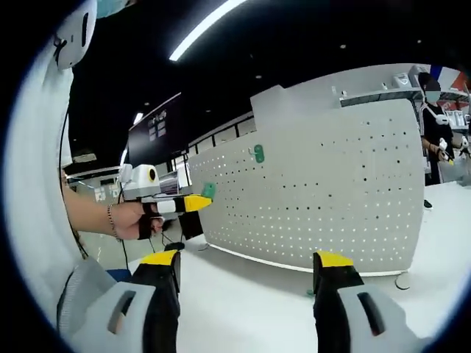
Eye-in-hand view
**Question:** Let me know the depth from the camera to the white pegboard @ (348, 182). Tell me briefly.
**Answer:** 25.4 cm.

